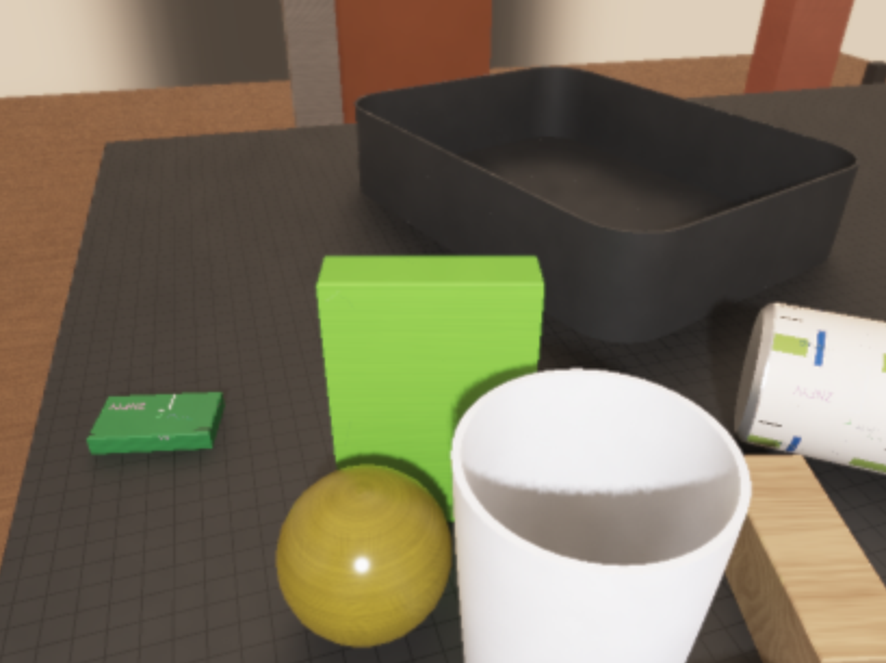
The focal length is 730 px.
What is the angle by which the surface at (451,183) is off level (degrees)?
approximately 90°
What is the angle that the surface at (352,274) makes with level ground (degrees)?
approximately 2°
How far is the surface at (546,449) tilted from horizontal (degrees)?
approximately 87°
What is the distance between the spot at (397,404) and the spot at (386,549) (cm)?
approximately 6.6 cm
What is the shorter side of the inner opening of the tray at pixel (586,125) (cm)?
approximately 26.5 cm
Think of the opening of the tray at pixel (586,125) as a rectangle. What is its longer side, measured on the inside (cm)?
approximately 35.4 cm
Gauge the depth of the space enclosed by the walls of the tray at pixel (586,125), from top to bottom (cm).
approximately 7.5 cm
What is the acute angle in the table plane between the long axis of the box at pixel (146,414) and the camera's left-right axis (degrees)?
approximately 4°
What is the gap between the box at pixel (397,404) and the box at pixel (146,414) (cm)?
approximately 7.8 cm
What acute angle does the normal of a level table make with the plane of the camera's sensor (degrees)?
approximately 33°
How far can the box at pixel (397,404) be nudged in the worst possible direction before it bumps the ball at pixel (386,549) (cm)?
approximately 1.2 cm
